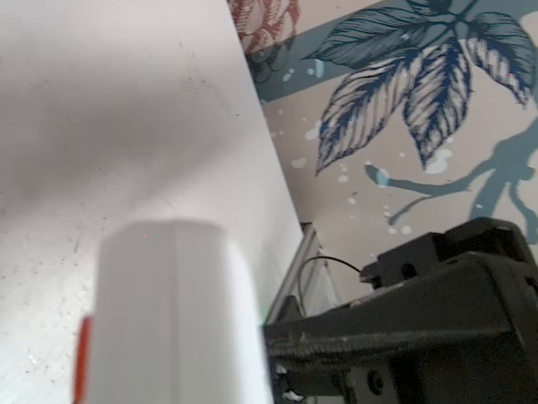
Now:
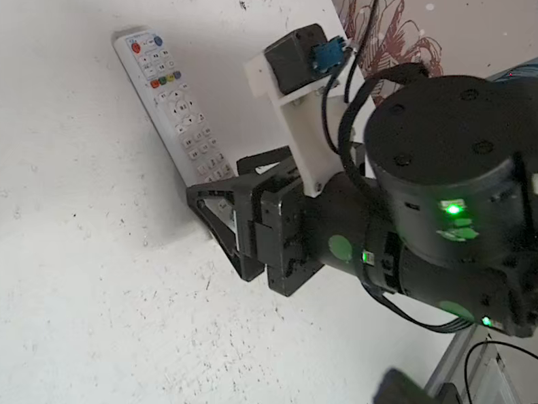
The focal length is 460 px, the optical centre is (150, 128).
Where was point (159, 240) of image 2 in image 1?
[18, 204]
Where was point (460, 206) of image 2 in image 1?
moved
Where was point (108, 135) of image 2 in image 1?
out of view
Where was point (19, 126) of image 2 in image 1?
out of view
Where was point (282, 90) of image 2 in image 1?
moved
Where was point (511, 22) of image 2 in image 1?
out of view
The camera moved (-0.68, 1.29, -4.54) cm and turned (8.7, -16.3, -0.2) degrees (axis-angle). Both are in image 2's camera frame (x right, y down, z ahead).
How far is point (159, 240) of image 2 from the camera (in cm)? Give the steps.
In image 1: (18, 204)
Lens distortion: small, but non-square pixels can throw off triangulation
Depth ≈ 34.8 cm
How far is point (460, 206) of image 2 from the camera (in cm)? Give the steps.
In image 1: it moved, so can't triangulate
Depth ≈ 17.8 cm
